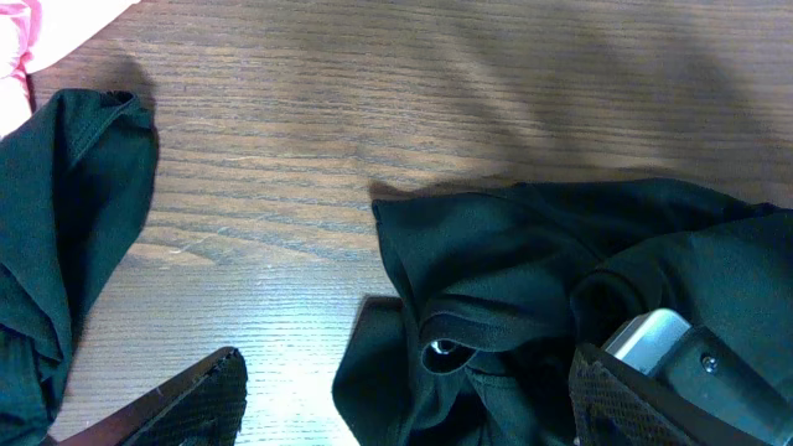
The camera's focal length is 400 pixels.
distance left right from fingers to the pink garment at (x=47, y=26), in mm? Positive means left.
=> 206
Is the black garment at (x=527, y=264) leftward or rightward of the gripper?
=> right
Teleop question: on the wrist feed, do I drive up or down to aim at the pink garment at (x=47, y=26)?
=> up
